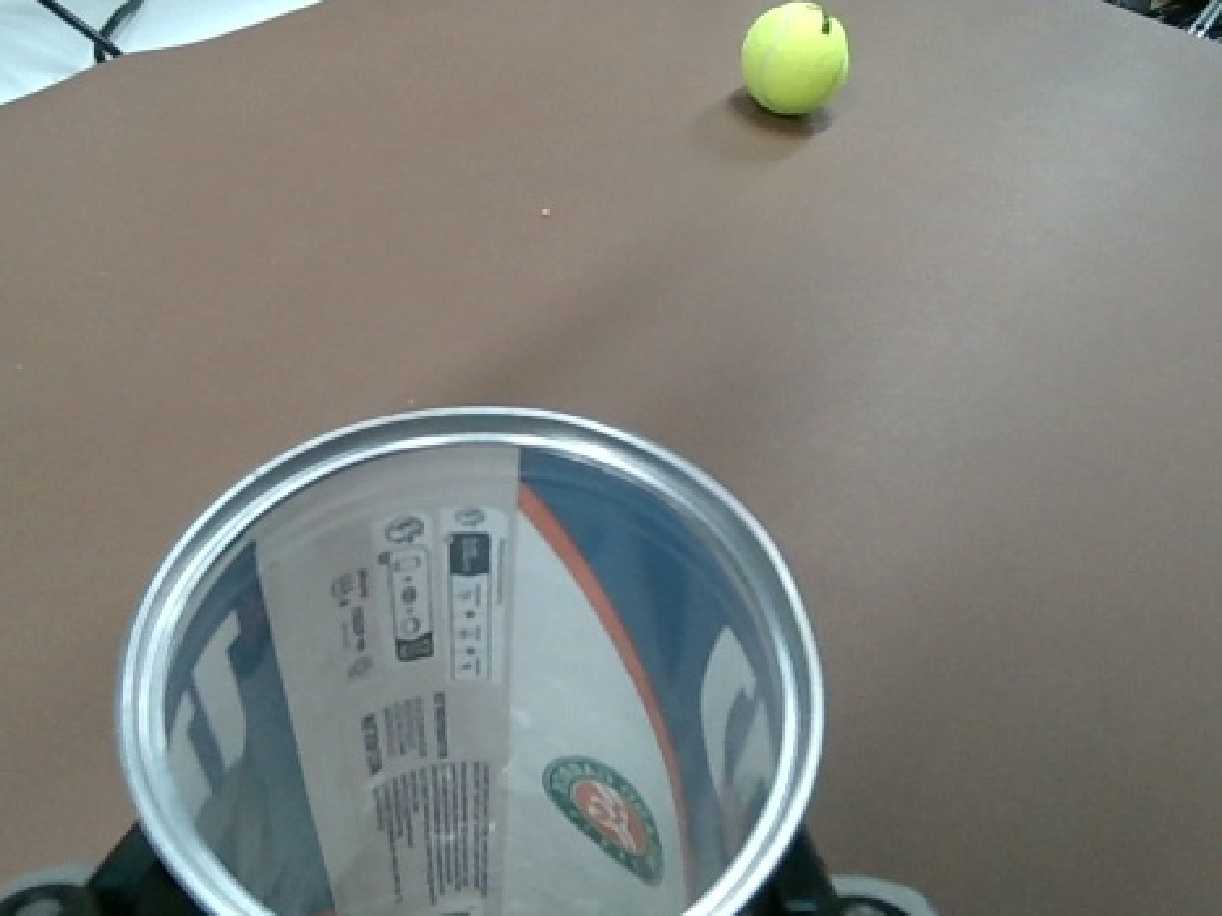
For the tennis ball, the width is seven centimetres.
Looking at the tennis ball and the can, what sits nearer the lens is the can.
